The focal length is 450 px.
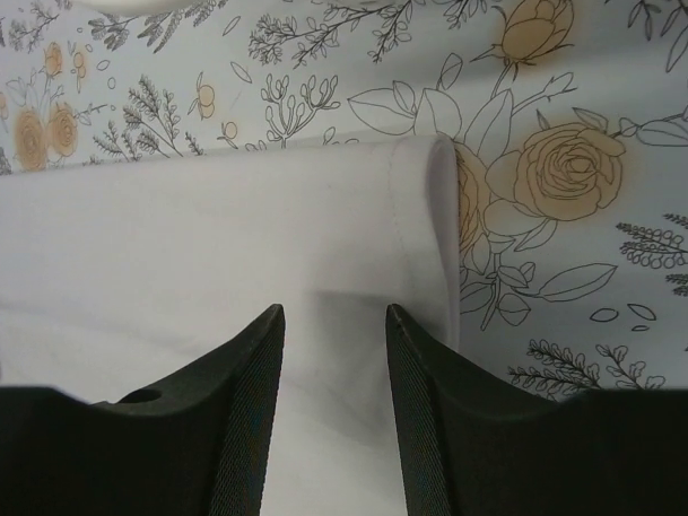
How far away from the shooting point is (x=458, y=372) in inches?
3.51

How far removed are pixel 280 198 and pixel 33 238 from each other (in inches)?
8.36

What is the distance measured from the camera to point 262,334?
113 mm

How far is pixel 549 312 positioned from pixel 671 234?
0.036 meters

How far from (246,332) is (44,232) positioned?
0.233m

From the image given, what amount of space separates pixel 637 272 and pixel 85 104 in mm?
262

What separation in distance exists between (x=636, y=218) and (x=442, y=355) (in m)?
0.064

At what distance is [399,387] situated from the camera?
11.8cm

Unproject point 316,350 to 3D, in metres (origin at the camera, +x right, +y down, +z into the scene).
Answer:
(-0.011, 0.037, 0.176)

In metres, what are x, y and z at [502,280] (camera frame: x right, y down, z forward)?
(0.048, 0.007, 0.134)

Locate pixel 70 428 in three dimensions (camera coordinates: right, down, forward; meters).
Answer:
(-0.024, 0.015, 0.038)

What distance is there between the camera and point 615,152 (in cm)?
11.4

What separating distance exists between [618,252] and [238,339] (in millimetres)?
101

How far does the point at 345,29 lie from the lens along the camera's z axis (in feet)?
0.488

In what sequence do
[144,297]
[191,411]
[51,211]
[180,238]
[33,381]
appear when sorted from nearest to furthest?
[191,411], [180,238], [144,297], [51,211], [33,381]

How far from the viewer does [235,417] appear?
0.265 feet

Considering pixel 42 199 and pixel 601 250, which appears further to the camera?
pixel 42 199

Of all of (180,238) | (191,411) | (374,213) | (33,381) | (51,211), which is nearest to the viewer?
(191,411)

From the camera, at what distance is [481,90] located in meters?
0.129

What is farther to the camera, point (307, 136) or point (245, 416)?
point (307, 136)

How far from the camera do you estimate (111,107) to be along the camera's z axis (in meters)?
0.223

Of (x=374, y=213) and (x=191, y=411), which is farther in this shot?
(x=374, y=213)

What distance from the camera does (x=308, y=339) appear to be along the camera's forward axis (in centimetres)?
17.7
